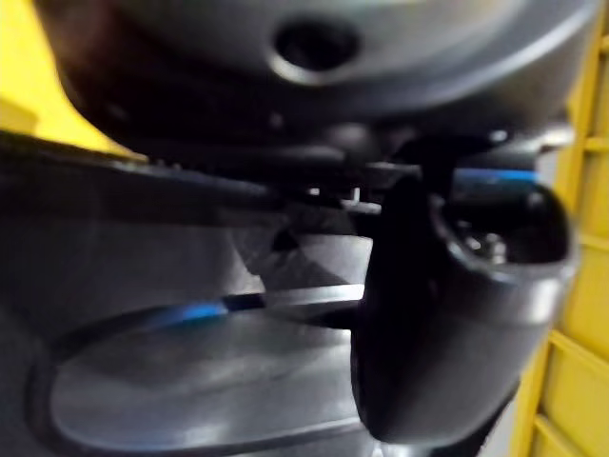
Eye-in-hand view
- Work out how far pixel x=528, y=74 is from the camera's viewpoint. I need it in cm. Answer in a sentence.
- It's about 4.1 cm away.
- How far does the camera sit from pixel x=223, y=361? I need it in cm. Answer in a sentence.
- The depth is 9.1 cm.
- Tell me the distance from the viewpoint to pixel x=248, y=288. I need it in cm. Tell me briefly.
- Close to 8.5 cm.
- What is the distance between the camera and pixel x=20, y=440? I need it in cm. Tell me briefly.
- Maybe 7.1 cm.
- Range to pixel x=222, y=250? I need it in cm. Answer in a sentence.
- Pixel x=222, y=250 sits about 8.0 cm away.
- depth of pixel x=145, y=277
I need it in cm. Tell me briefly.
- Somewhere near 7.5 cm.
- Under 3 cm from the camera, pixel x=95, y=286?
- no
